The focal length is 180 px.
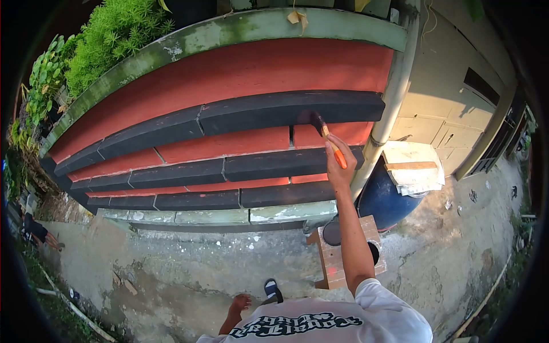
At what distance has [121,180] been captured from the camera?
739mm

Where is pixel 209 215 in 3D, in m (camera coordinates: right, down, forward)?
(-0.470, 0.305, 1.172)

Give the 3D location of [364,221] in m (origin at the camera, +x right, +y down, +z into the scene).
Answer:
(0.659, 0.356, 1.132)

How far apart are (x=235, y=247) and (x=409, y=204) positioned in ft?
4.91

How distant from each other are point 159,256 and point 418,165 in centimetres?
242.4

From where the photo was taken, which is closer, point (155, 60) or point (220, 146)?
point (155, 60)

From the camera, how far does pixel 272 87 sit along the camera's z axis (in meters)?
0.51

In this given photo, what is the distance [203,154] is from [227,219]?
602 mm

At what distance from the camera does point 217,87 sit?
19.05 inches

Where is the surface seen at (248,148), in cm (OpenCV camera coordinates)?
(-10.7, -10.0, 70.9)

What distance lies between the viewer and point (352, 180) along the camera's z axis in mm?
1093

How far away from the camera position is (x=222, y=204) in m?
0.91

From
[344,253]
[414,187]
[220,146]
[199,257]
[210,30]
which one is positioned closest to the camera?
[210,30]

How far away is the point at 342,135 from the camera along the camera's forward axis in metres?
0.67

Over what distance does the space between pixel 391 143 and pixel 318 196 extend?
679 mm

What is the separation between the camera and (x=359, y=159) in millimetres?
709

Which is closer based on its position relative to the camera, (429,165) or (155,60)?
(155,60)

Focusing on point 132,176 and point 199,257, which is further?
point 199,257

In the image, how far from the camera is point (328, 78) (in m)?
0.48

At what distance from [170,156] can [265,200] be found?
54.6cm

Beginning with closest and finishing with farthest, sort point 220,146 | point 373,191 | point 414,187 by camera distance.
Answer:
1. point 220,146
2. point 414,187
3. point 373,191

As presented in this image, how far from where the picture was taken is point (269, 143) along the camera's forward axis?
27.48 inches

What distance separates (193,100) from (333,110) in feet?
1.47
